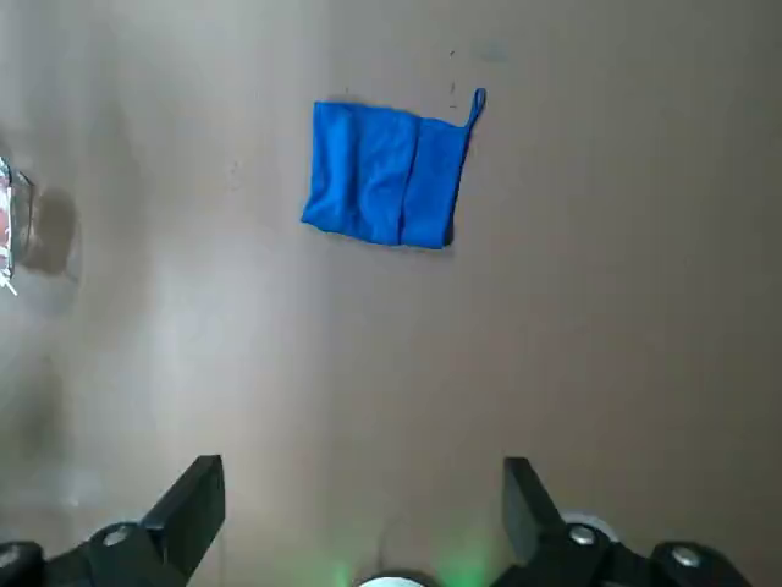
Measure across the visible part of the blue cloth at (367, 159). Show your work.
Physical span: about 17.0 cm
Endpoints: (313, 153), (461, 170)
Span in the image = sqrt((461 - 313)^2 + (170 - 153)^2) = 149 px
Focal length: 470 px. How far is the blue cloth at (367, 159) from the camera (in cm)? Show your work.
Depth = focal length * physical span / span in the image = 470 * 17.0 / 149 = 53.6 cm
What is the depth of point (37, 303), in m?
0.593
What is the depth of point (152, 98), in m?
0.541
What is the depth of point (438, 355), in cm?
59.0
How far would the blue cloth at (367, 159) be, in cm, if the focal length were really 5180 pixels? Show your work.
Depth = focal length * physical span / span in the image = 5180 * 17.0 / 149 = 591.0 cm
